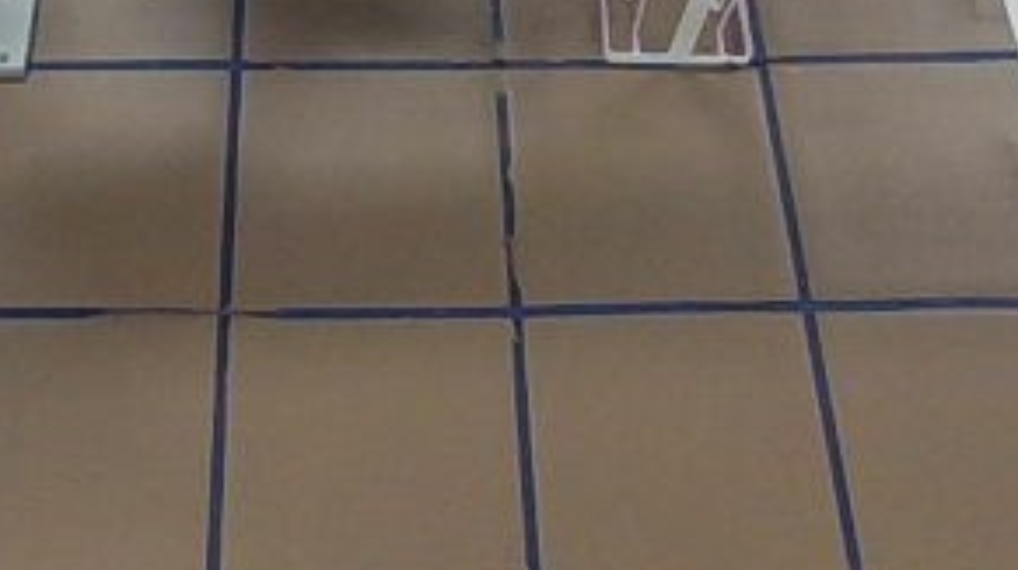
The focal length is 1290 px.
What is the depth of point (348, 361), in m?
1.035
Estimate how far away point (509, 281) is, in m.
1.070
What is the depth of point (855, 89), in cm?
115.4
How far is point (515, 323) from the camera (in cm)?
105.2
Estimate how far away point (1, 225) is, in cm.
110.0
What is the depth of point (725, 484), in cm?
98.4
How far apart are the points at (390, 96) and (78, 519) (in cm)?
44.3
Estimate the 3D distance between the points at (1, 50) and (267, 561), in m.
0.518
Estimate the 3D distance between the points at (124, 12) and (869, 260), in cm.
69.5
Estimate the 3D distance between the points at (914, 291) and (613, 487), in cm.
30.4
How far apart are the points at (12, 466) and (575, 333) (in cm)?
45.7
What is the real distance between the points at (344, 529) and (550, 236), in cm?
29.7
